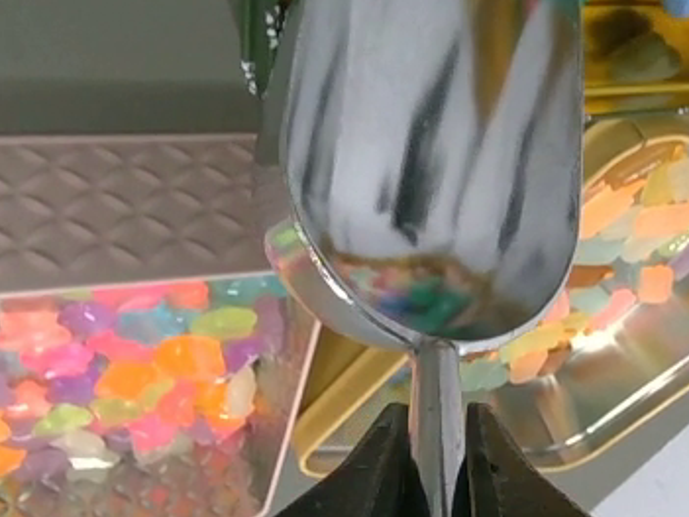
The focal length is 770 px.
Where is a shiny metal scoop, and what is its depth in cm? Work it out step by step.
Pixel: (430, 122)
Opposite edges: (290, 197), (577, 207)
Size in pixels = sqrt((577 - 290)^2 + (207 - 197)^2) = 287 px
Physical size ≈ 5.4 cm
Distance from the camera = focal length * physical size / size in pixels = 770 * 5.4 / 287 = 14.5 cm
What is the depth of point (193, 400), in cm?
29.7
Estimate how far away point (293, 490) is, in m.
0.432
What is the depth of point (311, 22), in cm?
12.8
